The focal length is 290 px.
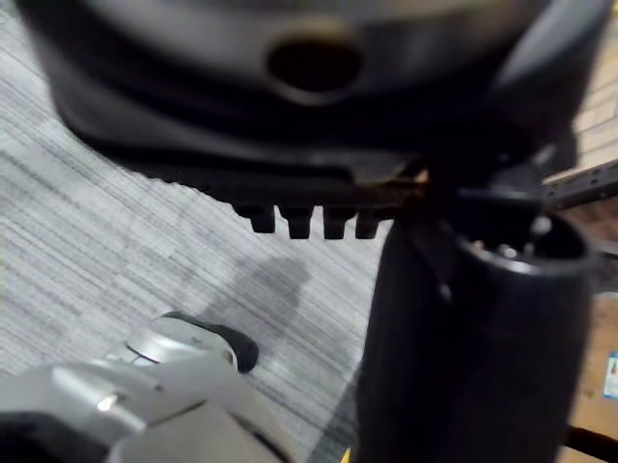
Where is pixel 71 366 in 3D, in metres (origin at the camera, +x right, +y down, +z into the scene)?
(-0.084, 0.040, 0.096)

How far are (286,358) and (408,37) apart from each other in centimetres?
64.9

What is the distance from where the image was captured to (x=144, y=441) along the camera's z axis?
76 mm

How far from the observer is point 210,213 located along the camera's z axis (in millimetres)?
596

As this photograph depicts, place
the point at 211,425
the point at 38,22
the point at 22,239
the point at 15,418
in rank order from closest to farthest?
1. the point at 38,22
2. the point at 15,418
3. the point at 211,425
4. the point at 22,239

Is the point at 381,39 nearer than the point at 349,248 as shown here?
Yes

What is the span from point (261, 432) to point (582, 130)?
850 millimetres

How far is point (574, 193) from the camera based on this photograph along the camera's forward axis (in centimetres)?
47.1

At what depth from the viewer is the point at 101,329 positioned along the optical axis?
1.721ft

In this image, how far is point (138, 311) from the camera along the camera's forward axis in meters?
0.54

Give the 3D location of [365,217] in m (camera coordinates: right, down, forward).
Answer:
(0.018, -0.012, 0.119)

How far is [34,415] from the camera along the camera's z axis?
0.07 m

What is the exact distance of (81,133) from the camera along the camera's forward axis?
0.203 ft

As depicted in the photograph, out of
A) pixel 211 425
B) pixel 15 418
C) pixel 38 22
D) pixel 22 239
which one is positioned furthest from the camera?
pixel 22 239

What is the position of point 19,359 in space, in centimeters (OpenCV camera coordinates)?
(-51.8, 19.1, 48.2)

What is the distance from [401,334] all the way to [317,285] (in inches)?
23.99

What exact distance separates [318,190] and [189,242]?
1.879 ft

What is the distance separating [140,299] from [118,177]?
0.23 m

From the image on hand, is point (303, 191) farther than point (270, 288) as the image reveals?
No

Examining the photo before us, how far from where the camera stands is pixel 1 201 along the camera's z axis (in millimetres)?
486

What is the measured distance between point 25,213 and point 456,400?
2.327 feet

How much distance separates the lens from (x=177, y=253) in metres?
0.57

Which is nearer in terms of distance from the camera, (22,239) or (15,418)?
(15,418)
